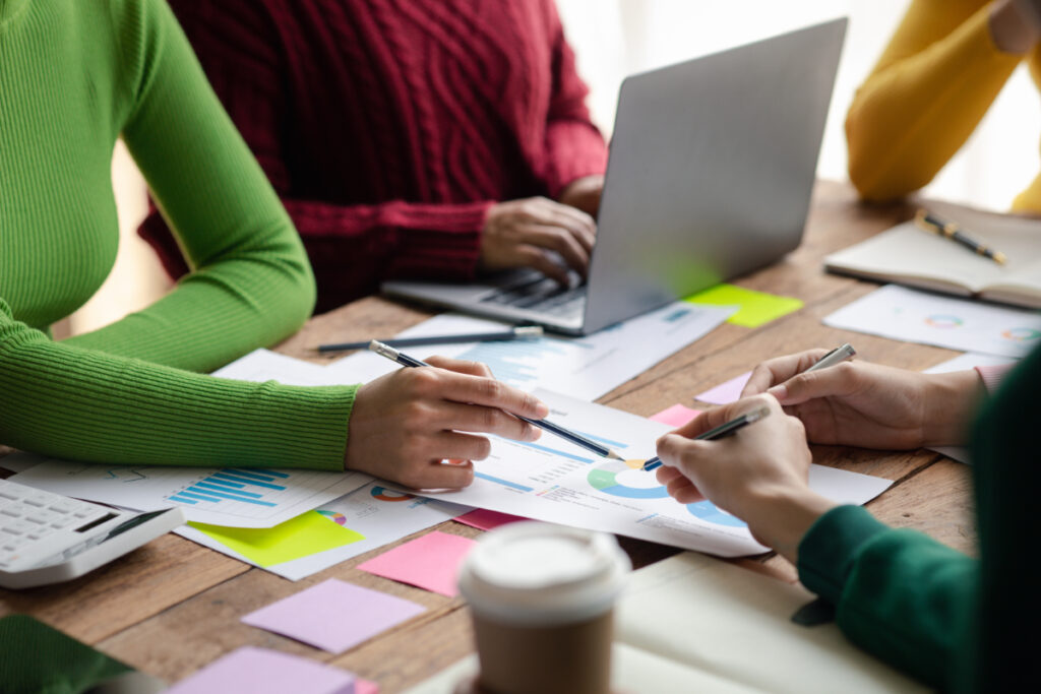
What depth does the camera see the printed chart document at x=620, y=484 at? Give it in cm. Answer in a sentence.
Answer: The distance between the lens and the printed chart document at x=620, y=484 is 99.6 centimetres.
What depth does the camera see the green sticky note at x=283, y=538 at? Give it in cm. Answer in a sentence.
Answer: The depth of the green sticky note at x=283, y=538 is 94.8 centimetres.
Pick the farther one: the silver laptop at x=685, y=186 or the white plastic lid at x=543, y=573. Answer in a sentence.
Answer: Looking at the silver laptop at x=685, y=186 and the white plastic lid at x=543, y=573, the one further back is the silver laptop.
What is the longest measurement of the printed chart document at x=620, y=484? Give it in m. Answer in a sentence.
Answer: The length of the printed chart document at x=620, y=484 is about 0.291 metres.
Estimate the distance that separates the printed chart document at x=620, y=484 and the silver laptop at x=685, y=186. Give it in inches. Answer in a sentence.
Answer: The distance separating the printed chart document at x=620, y=484 and the silver laptop at x=685, y=186 is roughly 14.5 inches.
